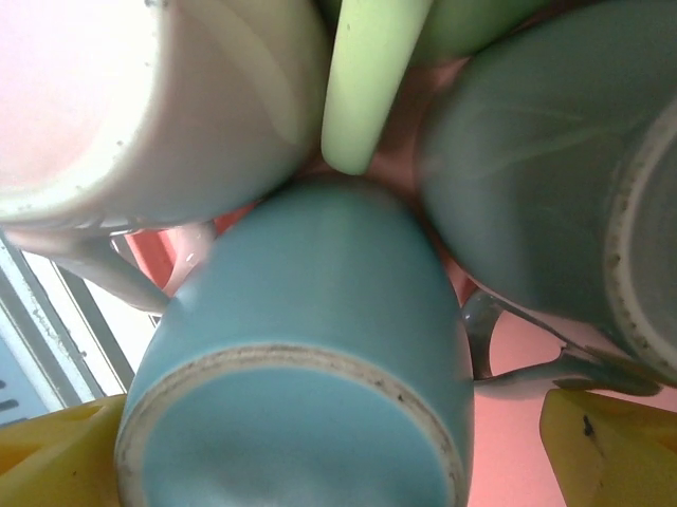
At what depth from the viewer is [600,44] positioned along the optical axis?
6.3 cm

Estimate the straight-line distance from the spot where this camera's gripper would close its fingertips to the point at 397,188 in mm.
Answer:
79

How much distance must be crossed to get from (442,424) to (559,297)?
0.028 meters

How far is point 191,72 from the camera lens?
5.5cm

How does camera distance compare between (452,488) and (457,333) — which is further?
(457,333)

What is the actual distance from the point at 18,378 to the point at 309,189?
0.182 m

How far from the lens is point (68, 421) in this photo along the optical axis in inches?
2.98

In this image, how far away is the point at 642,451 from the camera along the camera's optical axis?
0.209 feet

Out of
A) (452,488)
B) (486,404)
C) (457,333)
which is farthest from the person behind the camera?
(486,404)

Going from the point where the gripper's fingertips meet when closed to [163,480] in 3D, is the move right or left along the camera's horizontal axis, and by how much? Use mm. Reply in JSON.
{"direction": "left", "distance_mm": 30}

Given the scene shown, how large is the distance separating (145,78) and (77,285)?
0.520ft

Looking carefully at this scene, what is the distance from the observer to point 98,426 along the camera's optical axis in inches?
2.95

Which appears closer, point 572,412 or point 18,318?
point 572,412

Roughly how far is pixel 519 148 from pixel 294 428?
0.059 m

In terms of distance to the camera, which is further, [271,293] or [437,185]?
[437,185]

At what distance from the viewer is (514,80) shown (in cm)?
7.6

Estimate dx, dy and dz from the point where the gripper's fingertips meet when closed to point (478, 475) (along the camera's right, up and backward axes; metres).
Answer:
(0.062, -0.067, -0.096)

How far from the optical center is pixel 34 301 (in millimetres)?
178

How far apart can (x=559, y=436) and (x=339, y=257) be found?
0.061 m

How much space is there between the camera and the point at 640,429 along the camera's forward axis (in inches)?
2.73

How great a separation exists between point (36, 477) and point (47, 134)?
50 millimetres

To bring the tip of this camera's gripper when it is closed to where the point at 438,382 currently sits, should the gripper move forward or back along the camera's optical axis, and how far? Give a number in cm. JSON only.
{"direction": "back", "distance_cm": 2.7}

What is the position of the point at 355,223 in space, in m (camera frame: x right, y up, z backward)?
(0.003, 0.007, -0.091)

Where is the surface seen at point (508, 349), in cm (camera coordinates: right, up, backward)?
(6.9, -4.0, -17.0)

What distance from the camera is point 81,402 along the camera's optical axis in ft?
0.631

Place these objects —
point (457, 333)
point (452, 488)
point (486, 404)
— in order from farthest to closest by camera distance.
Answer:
point (486, 404) > point (457, 333) > point (452, 488)

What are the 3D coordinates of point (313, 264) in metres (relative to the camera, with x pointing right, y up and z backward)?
(-0.005, -0.002, -0.076)
